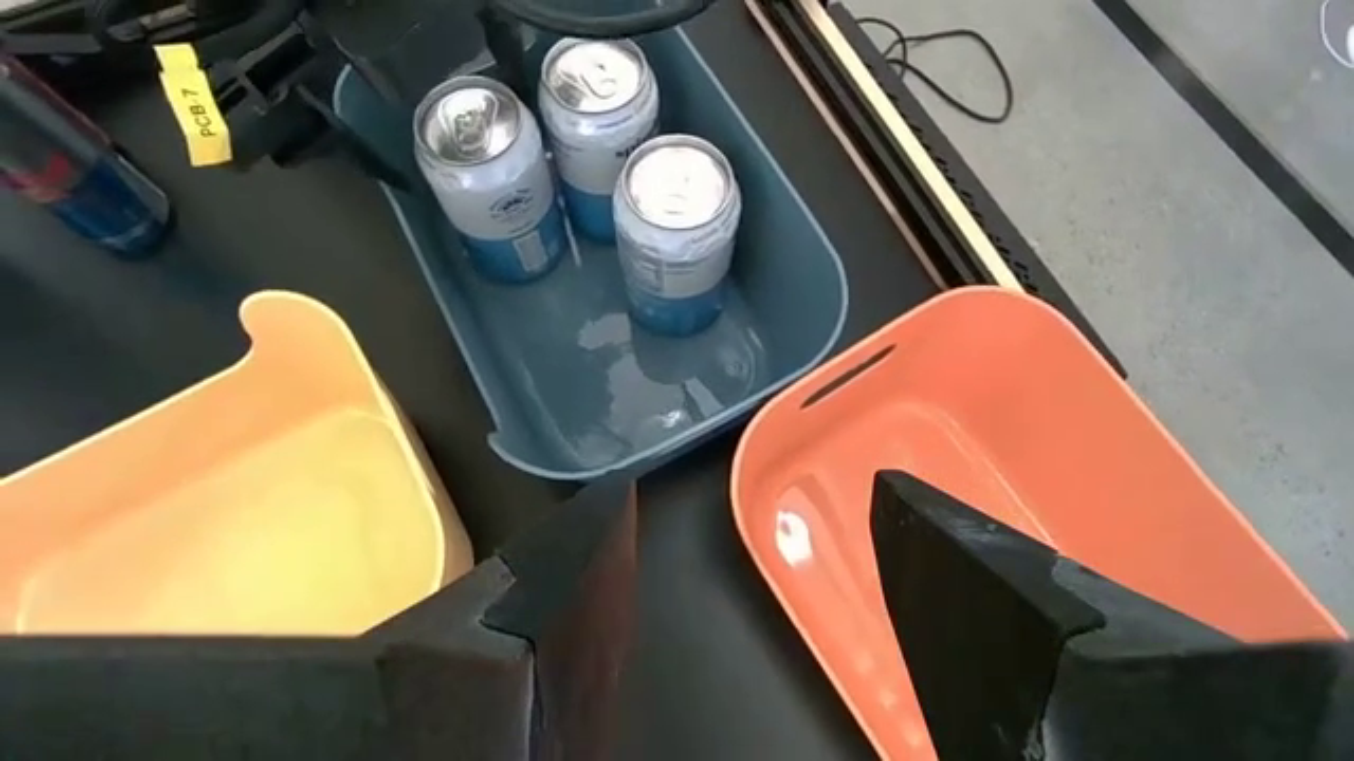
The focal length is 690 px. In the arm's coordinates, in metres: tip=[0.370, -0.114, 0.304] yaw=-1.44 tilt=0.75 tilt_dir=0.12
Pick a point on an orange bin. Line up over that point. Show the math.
Orange bin: pixel (995, 442)
Spot straight below the gripper: (700, 618)
Gap right in the picture ≈ 0.175 m
Gap up in the picture ≈ 0.099 m
Picture right, in the arm's axes = (cos(yaw), sin(yaw)) = (cos(-1.44), sin(-1.44)) = (0.130, -0.991)
Picture up, in the arm's axes = (-sin(yaw), cos(yaw)) = (0.991, 0.130)
Move = gap right * picture right + gap up * picture up = 0.175 * (0.130, -0.991) + 0.099 * (0.991, 0.130) = (0.121, -0.161) m
New position = tip + move = (0.370, -0.114) + (0.121, -0.161) = (0.491, -0.275) m
Length of the move = sqrt(0.121^2 + (-0.161)^2) = 0.201 m
Lined up before moving (within 0.02 m)? 0.201 >= 0.02, so no
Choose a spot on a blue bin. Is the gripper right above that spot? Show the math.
Blue bin: pixel (783, 233)
Spot straight below the gripper: (700, 618)
Gap right in the picture ≈ 0.042 m
Gap up in the picture ≈ 0.185 m
Picture right, in the arm's axes = (cos(yaw), sin(yaw)) = (cos(-1.44), sin(-1.44)) = (0.130, -0.991)
Picture up, in the arm's axes = (-sin(yaw), cos(yaw)) = (0.991, 0.130)
Move = gap right * picture right + gap up * picture up = 0.042 * (0.130, -0.991) + 0.185 * (0.991, 0.130) = (0.189, -0.018) m
New position = tip + move = (0.370, -0.114) + (0.189, -0.018) = (0.559, -0.132) m
Length of the move = sqrt(0.189^2 + (-0.018)^2) = 0.190 m
Lined up (within 0.02 m)? 0.190 >= 0.02, so no
